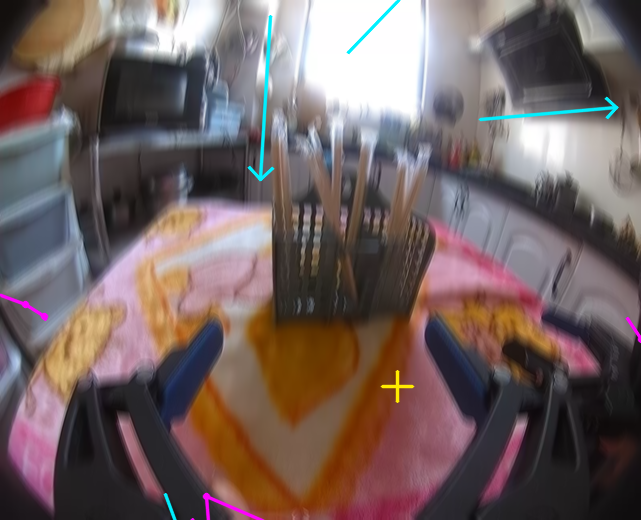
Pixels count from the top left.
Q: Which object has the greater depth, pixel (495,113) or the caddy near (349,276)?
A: pixel (495,113)
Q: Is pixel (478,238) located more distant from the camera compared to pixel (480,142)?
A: no
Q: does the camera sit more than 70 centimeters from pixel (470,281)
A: no
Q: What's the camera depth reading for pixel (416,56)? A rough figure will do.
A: approximately 160 centimeters
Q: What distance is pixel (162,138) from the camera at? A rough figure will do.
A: approximately 67 centimeters
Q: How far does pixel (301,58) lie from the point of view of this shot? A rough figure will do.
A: approximately 170 centimeters
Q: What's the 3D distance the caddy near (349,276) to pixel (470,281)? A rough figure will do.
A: approximately 27 centimeters
